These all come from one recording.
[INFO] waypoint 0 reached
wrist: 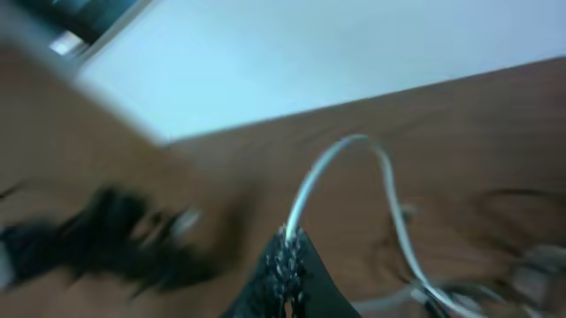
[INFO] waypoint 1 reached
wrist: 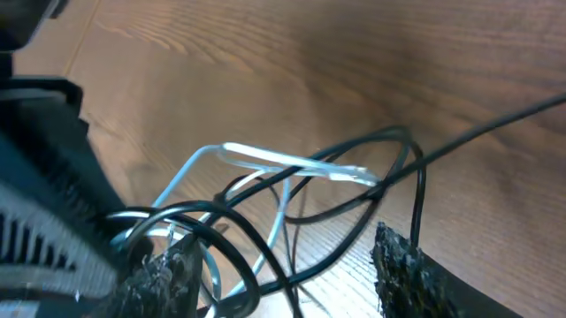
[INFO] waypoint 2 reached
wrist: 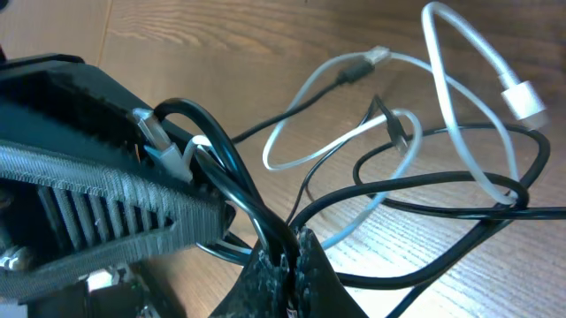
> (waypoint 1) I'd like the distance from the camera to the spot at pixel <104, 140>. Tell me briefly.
Estimated at 55.4 centimeters.
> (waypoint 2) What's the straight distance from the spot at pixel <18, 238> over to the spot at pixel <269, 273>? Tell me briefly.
Roughly 7.5 centimeters.
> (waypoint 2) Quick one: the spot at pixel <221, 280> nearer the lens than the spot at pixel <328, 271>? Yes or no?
no
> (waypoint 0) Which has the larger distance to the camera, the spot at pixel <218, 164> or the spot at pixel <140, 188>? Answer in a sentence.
It's the spot at pixel <140, 188>.
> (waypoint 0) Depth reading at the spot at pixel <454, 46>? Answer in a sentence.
The depth is 42.5 centimeters.
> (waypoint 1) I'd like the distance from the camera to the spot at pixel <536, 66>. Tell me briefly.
Estimated at 20.1 centimeters.
